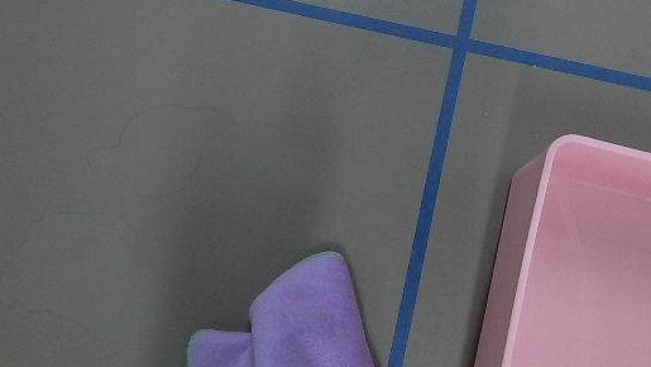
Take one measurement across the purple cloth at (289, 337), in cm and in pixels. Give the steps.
Physical size ≈ 11.5 cm
Opposite edges: (192, 337), (364, 337)
Size in pixels = 364 − 192 = 172 px
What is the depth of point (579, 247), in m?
0.409
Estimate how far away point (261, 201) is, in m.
0.419
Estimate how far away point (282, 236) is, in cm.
41.5
